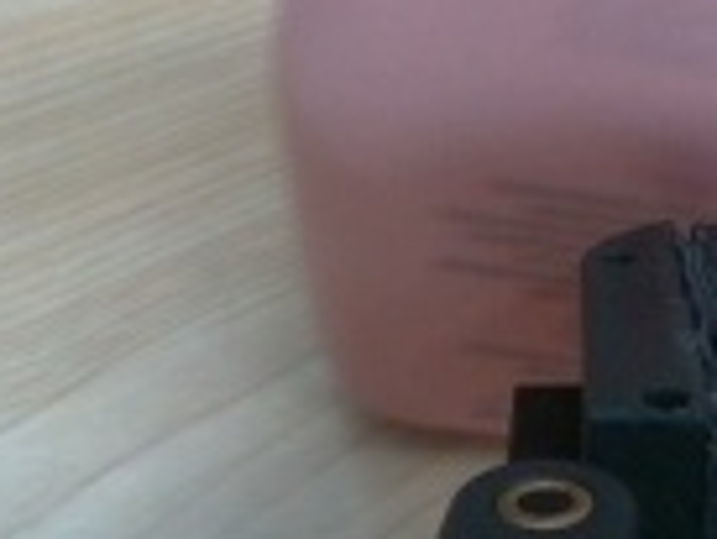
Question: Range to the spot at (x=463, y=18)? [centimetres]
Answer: 9.2 centimetres

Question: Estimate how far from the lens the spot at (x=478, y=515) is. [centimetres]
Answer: 7.2 centimetres

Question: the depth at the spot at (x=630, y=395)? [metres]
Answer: 0.079 metres

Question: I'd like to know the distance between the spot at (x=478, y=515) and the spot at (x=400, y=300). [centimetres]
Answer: 5.4 centimetres

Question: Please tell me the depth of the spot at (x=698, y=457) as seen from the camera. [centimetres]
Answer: 7.6 centimetres

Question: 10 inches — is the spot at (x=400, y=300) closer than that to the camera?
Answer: Yes

